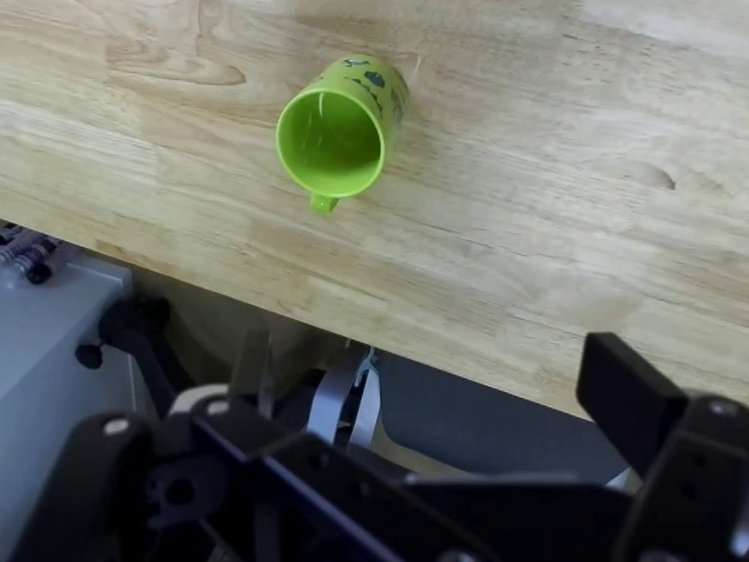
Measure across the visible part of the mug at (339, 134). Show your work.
Actual size ≈ 12.5 cm
Opposite edges: (291, 178), (403, 77)
Size in the image = √((403 - 291)² + (178 - 77)²) = 151 px
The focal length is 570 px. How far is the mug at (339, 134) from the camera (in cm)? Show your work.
Distance from the camera = focal length · actual size / size in the image = 570 · 12.5 / 151 = 47.2 cm
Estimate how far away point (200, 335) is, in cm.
189.5
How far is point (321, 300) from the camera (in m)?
0.65
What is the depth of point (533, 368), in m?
0.61
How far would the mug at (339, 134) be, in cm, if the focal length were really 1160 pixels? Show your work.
Distance from the camera = focal length · actual size / size in the image = 1160 · 12.5 / 151 = 96.0 cm
